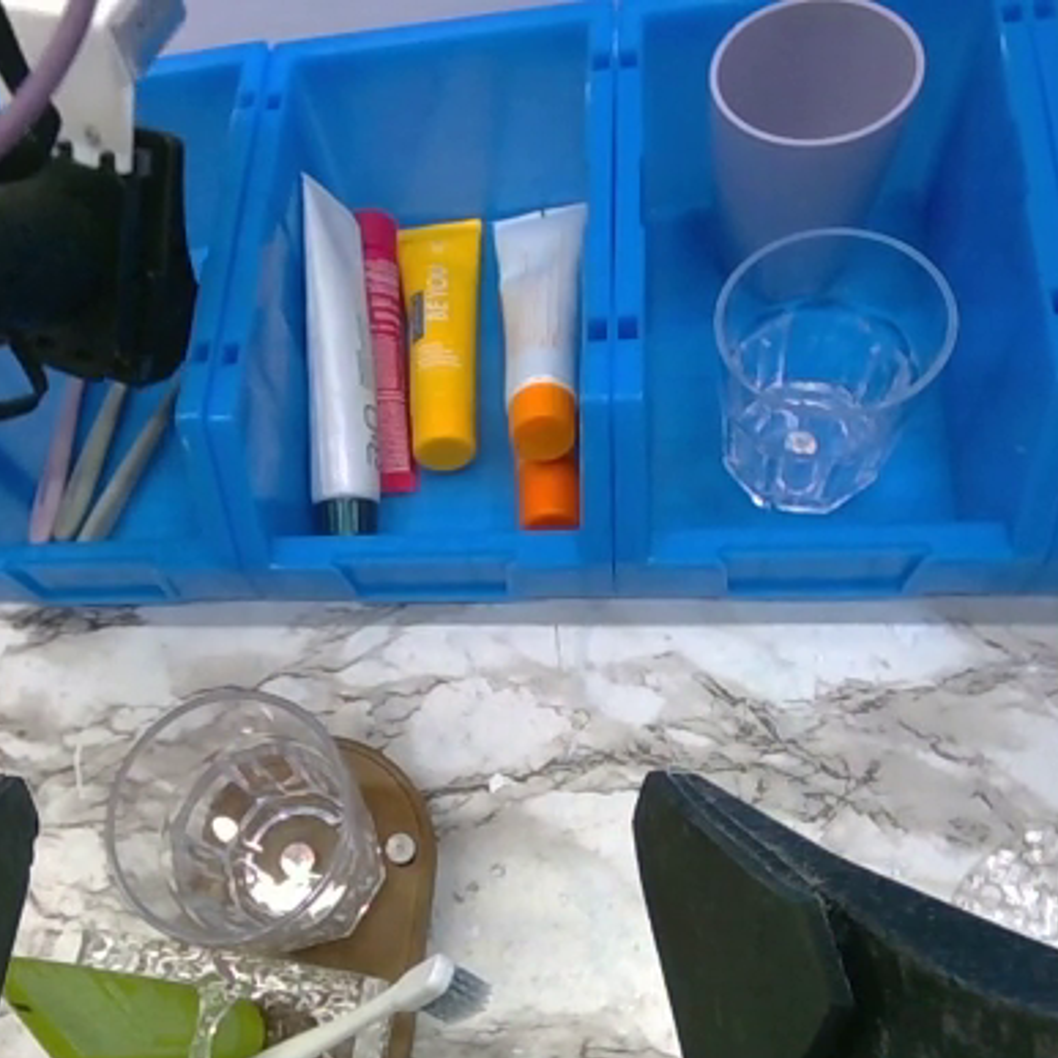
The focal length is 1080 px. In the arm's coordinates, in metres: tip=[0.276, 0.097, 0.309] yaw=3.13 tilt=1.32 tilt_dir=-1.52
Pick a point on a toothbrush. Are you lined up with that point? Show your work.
Toothbrush: at (441, 991)
Going straight down, the gripper lands at: (534, 1019)
Offset right in the image ~ -0.007 m
Offset up in the image ~ -0.010 m, after correcting for the viewing angle (in raw pixels, the point is above the landing spot)
Image right, in the arm's axes = (cos(yaw), sin(yaw)) = (cos(3.13), sin(3.13)) = (-1.000, 0.012)
Image up, in the arm's axes = (-sin(yaw), cos(yaw)) = (-0.012, -1.000)
Move = offset right * image right + offset up * image up = -0.007 * (-1.000, 0.012) + (-0.010) * (-0.012, -1.000) = (0.007, 0.010) m
New position = tip + move = (0.276, 0.097) + (0.007, 0.010) = (0.283, 0.107) m
Length of the move = sqrt(0.007**2 + 0.010**2) = 0.012 m
Lined up (within 0.02 m)? 0.012 < 0.02, so yes
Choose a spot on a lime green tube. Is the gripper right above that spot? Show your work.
Lime green tube: at (107, 1023)
Going straight down, the gripper lands at: (534, 1019)
Offset right in the image ~ -0.103 m
Offset up in the image ~ -0.013 m
Image right, in the arm's axes = (cos(yaw), sin(yaw)) = (cos(3.13), sin(3.13)) = (-1.000, 0.012)
Image up, in the arm's axes = (-sin(yaw), cos(yaw)) = (-0.012, -1.000)
Move = offset right * image right + offset up * image up = -0.103 * (-1.000, 0.012) + (-0.013) * (-0.012, -1.000) = (0.103, 0.012) m
New position = tip + move = (0.276, 0.097) + (0.103, 0.012) = (0.379, 0.109) m
Length of the move = sqrt(0.103**2 + 0.012**2) = 0.104 m
Lined up (within 0.02 m)? 0.104 >= 0.02, so no
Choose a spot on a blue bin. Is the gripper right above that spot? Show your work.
Blue bin: at (999, 397)
Going straight down, the gripper lands at: (534, 1019)
Offset right in the image ~ 0.192 m
Offset up in the image ~ 0.205 m
Image right, in the arm's axes = (cos(yaw), sin(yaw)) = (cos(3.13), sin(3.13)) = (-1.000, 0.012)
Image up, in the arm's axes = (-sin(yaw), cos(yaw)) = (-0.012, -1.000)
Move = offset right * image right + offset up * image up = 0.192 * (-1.000, 0.012) + 0.205 * (-0.012, -1.000) = (-0.194, -0.203) m
New position = tip + move = (0.276, 0.097) + (-0.194, -0.203) = (0.082, -0.106) m
Length of the move = sqrt((-0.194)**2 + (-0.203)**2) = 0.281 m
Lined up (within 0.02 m)? 0.281 >= 0.02, so no
